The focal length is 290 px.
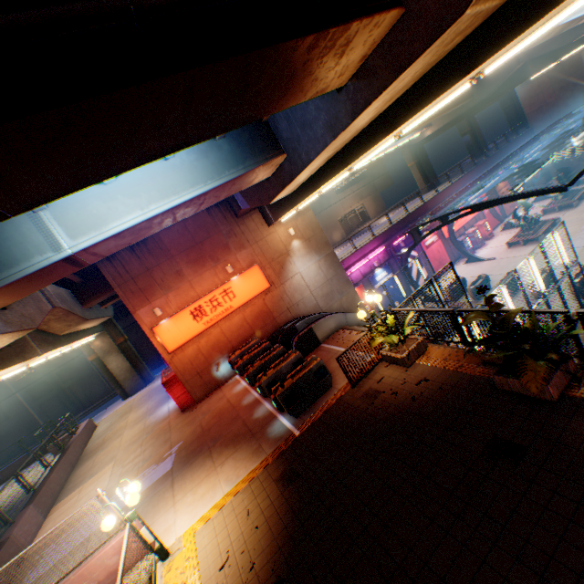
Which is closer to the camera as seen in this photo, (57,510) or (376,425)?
(376,425)

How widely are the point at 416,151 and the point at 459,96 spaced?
1074 centimetres

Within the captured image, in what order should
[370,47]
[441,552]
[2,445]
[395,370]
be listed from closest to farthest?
[441,552]
[370,47]
[395,370]
[2,445]

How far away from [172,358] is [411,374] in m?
12.0

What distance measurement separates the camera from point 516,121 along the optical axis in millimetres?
52750

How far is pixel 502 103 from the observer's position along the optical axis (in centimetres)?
5272

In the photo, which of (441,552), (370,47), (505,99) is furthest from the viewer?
(505,99)

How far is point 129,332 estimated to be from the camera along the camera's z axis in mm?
36438

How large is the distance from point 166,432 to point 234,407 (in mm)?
4406

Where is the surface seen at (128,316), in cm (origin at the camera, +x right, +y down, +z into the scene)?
(-2039, 301, 3634)

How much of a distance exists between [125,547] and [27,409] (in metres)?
36.4

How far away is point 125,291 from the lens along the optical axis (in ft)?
48.2

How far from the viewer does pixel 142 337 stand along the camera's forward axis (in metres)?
37.0

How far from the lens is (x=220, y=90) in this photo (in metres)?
4.46

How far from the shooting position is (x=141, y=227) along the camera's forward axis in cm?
877

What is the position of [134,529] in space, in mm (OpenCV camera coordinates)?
(-4018, 6067, 7453)

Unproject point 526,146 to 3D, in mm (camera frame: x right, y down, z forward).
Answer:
(24115, -14938, 29969)

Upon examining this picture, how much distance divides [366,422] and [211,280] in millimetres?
11583

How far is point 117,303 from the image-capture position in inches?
1410

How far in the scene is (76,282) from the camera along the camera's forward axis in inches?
662

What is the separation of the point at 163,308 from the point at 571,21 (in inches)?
1237

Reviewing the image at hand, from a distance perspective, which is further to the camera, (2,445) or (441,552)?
(2,445)

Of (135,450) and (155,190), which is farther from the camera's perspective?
(135,450)
